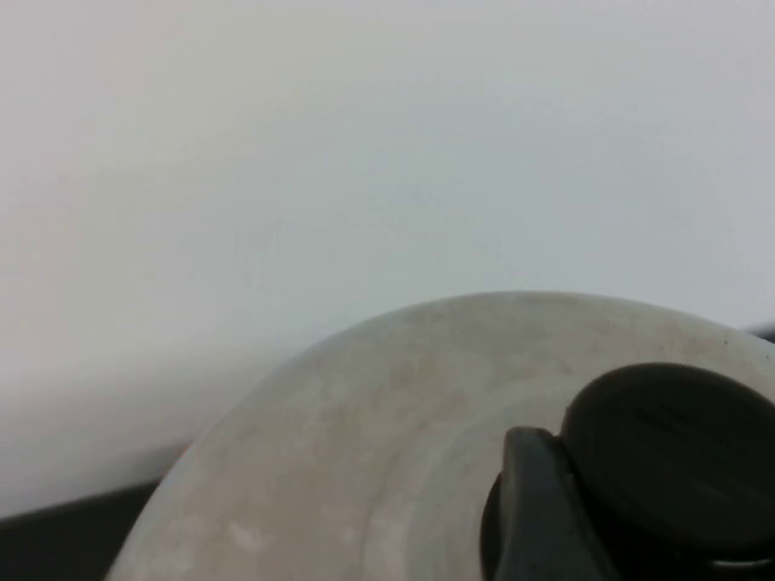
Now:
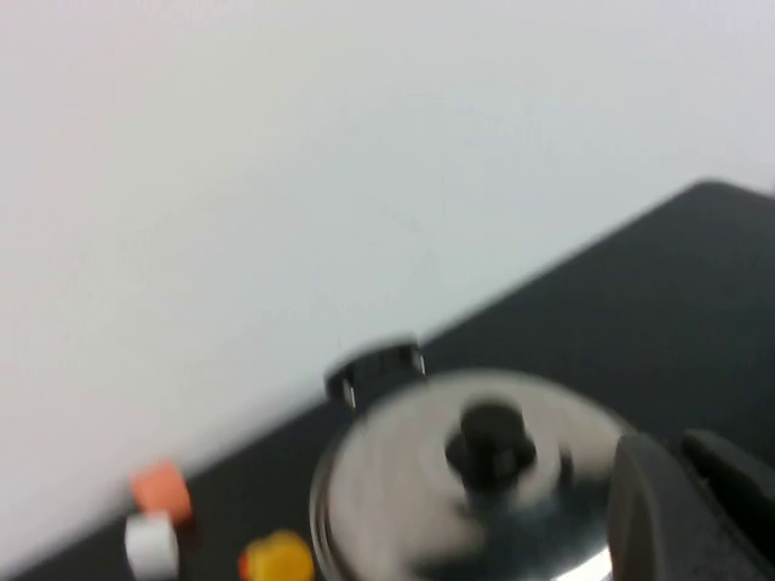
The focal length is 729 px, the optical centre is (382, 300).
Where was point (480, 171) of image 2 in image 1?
[733, 172]
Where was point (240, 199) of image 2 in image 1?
[431, 108]
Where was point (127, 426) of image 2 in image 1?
[186, 375]
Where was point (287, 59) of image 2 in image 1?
out of view
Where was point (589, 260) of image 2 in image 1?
out of view
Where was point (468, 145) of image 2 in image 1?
[735, 132]
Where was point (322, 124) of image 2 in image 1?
[575, 34]
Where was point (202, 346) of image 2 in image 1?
[312, 299]
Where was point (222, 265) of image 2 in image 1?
[374, 196]
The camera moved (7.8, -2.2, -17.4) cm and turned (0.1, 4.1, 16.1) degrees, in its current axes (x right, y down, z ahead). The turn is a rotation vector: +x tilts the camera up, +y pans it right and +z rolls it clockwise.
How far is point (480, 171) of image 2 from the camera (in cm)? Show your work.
Same point in image 1: (733, 172)
Lens distortion: small
Without the rotation = (733, 172) rotated by (-0.1, -4.1, -16.1) degrees = (624, 95)
Disparity in x = 624 - 480 = 144 px
Pixels from centre = 624 - 382 = 242 px
Depth = (focal length * move right - pixels from centre * move ahead) / disparity = (729 * 7.8 - 242 * (-17.4)) / 144 = (5686.2 - (-4210.8)) / 144 = 9897 / 144 = 68.7 cm
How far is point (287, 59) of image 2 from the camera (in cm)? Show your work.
Same point in image 1: out of view, so can't triangulate
Depth by eye: about 52.8 cm
